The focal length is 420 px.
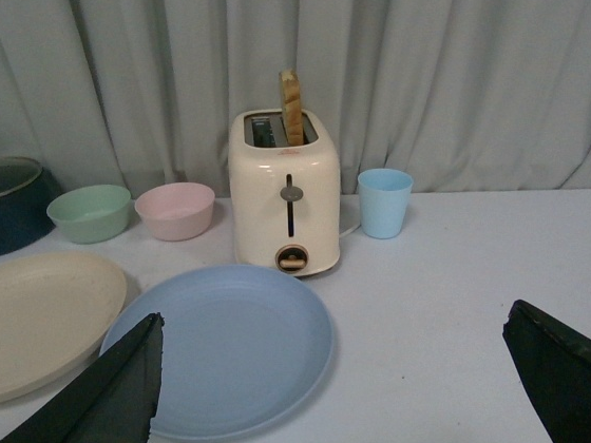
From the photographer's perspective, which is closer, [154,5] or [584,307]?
[584,307]

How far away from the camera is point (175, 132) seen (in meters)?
0.65

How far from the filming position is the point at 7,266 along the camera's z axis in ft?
1.73

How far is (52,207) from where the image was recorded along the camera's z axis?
61.9 centimetres

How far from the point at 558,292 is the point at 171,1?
607mm

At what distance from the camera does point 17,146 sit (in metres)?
0.65

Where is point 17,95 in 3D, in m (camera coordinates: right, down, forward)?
(-0.414, -0.188, 0.607)

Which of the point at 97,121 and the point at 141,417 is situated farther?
the point at 97,121

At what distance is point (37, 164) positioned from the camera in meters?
0.65

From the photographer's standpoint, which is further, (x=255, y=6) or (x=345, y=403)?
(x=255, y=6)

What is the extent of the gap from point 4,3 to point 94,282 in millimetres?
380

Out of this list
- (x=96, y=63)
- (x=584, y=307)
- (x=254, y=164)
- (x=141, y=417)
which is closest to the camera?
(x=141, y=417)

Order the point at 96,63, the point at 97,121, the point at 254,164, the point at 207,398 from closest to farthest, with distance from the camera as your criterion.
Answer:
the point at 207,398 → the point at 254,164 → the point at 96,63 → the point at 97,121

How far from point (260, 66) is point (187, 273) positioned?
1.011 feet

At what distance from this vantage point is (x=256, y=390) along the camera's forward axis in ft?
1.28

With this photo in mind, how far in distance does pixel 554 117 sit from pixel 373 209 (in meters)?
0.33

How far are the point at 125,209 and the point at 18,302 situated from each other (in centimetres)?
19.1

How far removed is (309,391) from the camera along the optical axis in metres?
0.37

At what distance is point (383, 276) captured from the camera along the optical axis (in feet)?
1.79

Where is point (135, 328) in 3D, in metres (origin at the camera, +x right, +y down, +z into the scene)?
(-0.035, 0.023, 0.090)

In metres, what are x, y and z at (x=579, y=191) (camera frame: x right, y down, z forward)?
(0.496, -0.052, 0.741)

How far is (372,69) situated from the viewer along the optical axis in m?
0.61

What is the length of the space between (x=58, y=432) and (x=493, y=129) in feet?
2.36
